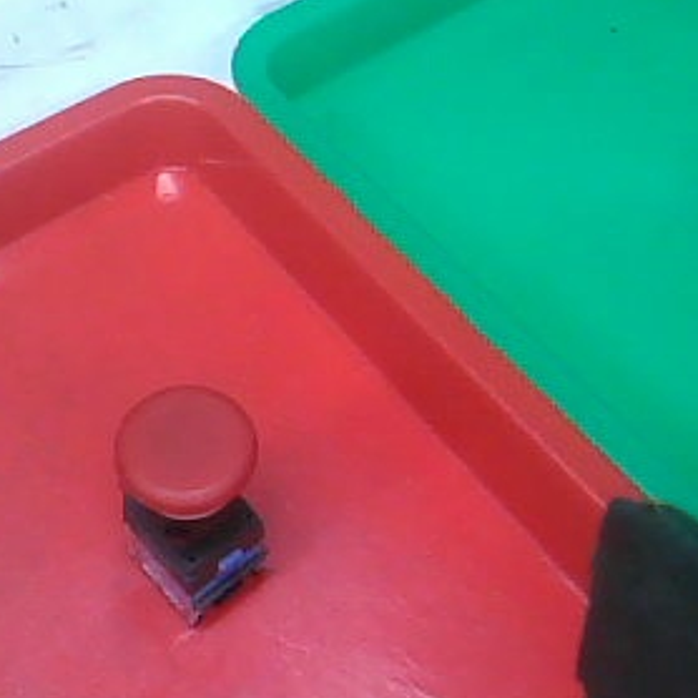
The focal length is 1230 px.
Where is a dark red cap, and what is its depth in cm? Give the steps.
Location: (187, 443)
Endpoints: (116, 453), (254, 453)
Size in pixels = 254 - 116 = 138 px
Real size ≈ 3.6 cm
Distance = focal length × real size / size in pixels = 1230 × 3.6 / 138 = 32.1 cm
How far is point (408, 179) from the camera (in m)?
0.479
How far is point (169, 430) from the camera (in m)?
0.322
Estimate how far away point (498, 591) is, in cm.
37.7
